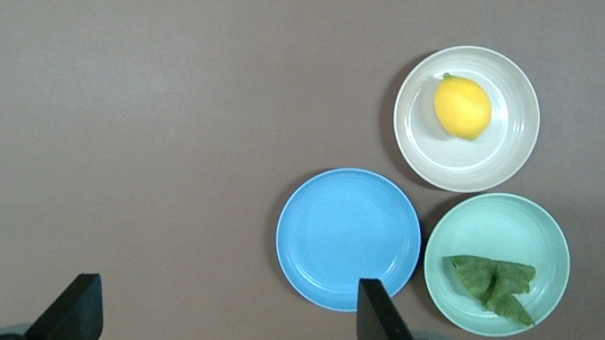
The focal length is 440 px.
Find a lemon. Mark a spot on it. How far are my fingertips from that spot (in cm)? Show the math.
Where the fingertips would meet: at (230, 299), depth ≈ 16.4 cm
Lemon: at (462, 102), depth ≈ 55.4 cm
Forward = object depth − fingertip depth = 55.4 − 16.4 = 39.0 cm
Right of the fingertips ≈ 27.2 cm
Down from the fingertips ≈ -10.4 cm
Distance = √(forward² + right² + down²) = √(39.0² + 27.2² + (-10.4)²) = 48.7 cm
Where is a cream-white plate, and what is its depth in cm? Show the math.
Pixel: (457, 164)
Edge pixels: (393, 118), (539, 118)
Apparent span = 539 − 393 = 146 px
Real span ≈ 20.0 cm
Depth = focal length × real span ÷ apparent span = 440 × 20.0 ÷ 146 = 60.3 cm
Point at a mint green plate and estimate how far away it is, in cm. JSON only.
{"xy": [496, 226], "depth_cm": 60.6}
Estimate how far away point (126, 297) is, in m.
0.630
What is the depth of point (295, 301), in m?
0.625
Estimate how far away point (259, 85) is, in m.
0.617
